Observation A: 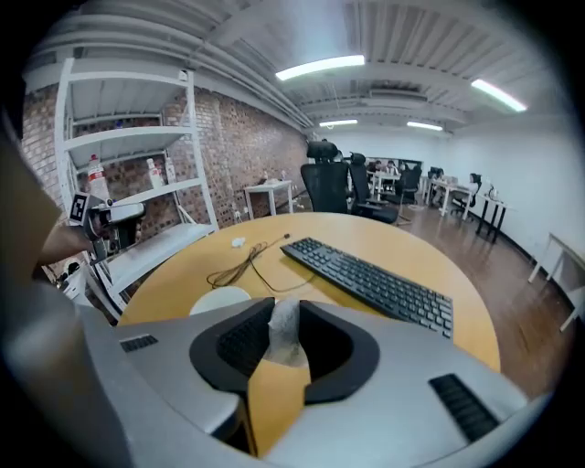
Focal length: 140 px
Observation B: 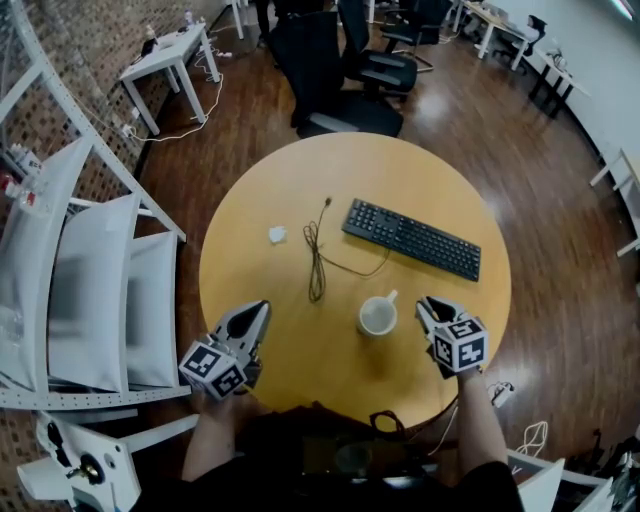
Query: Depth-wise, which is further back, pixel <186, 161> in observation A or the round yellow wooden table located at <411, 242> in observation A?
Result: Pixel <186, 161> in observation A.
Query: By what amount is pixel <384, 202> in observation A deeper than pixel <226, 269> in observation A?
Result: 0.880 meters.
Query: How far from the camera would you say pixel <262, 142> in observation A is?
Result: 2.525 meters.
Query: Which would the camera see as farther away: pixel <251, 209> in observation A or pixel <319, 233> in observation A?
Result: Pixel <251, 209> in observation A.
